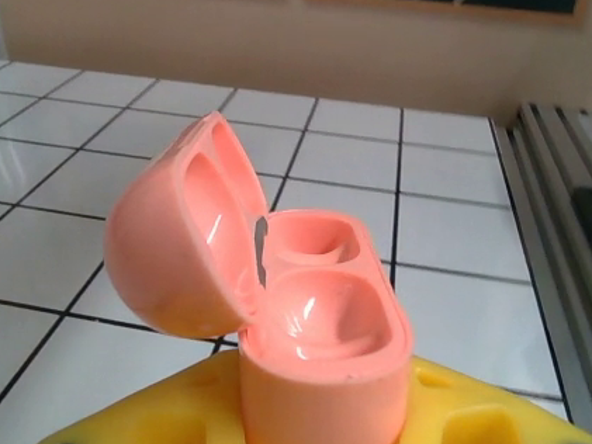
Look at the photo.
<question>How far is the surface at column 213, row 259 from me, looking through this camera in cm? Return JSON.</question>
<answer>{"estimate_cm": 6.4}</answer>
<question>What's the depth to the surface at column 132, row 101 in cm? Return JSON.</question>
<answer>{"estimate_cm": 62.0}</answer>
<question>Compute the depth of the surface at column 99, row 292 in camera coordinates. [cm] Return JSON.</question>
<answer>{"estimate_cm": 36.8}</answer>
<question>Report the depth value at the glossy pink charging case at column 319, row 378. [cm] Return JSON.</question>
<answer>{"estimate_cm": 6.1}</answer>
